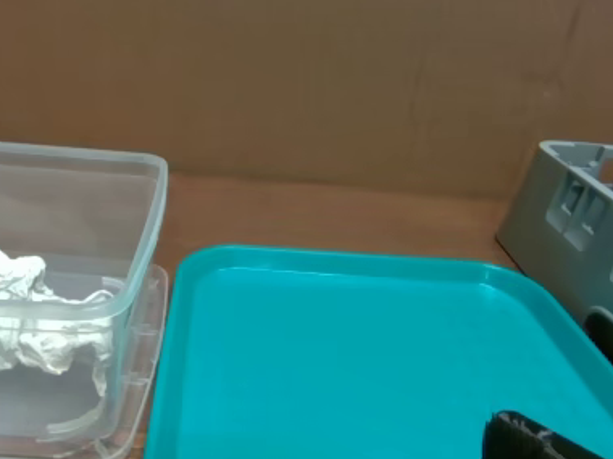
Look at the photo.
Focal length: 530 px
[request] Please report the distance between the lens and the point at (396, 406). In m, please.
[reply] 0.332 meters
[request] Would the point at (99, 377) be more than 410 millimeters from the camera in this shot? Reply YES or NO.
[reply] NO
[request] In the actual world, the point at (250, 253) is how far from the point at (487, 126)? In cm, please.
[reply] 33.7 centimeters
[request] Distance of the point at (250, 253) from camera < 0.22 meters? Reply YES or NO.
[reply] NO
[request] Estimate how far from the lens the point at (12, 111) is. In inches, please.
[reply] 22.1 inches
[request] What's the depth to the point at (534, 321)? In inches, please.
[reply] 17.2 inches
